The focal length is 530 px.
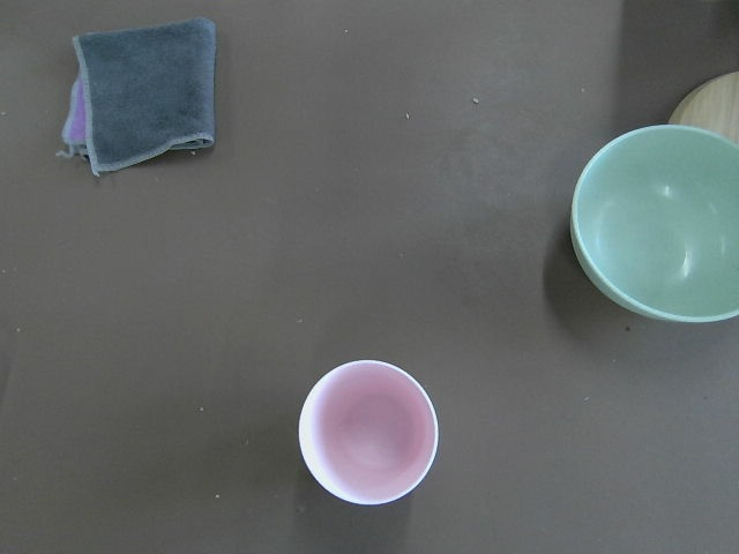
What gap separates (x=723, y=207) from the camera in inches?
14.45

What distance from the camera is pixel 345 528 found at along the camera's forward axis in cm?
35.9

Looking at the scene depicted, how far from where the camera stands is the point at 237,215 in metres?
0.43

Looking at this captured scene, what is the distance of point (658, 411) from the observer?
36.2 centimetres

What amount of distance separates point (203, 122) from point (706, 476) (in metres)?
0.45

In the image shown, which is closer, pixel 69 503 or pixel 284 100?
pixel 69 503

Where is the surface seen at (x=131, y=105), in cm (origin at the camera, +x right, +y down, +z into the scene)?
(-20.4, -14.5, 45.4)

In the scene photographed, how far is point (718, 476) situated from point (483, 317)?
0.18m

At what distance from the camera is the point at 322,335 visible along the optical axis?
39.6 centimetres

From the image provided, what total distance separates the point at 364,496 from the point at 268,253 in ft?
0.66

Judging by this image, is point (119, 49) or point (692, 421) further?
point (119, 49)

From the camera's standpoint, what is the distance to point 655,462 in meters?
0.35

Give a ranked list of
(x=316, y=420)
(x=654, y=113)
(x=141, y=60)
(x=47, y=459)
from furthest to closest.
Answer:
(x=141, y=60) > (x=654, y=113) > (x=47, y=459) > (x=316, y=420)

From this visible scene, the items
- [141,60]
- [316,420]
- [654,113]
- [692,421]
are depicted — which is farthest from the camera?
[141,60]

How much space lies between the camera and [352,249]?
41.2 centimetres

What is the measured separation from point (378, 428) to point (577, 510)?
14.1 centimetres

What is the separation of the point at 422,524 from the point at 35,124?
18.05 inches

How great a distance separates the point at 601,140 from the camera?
0.42 m

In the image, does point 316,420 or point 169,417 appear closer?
point 316,420

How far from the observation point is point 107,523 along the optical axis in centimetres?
37.2

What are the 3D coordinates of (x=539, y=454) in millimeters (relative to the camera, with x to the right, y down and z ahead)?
(114, 121, 361)

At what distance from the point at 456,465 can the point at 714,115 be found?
32.5 cm

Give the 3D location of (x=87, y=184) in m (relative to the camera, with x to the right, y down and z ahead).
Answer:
(-0.238, -0.076, 0.447)
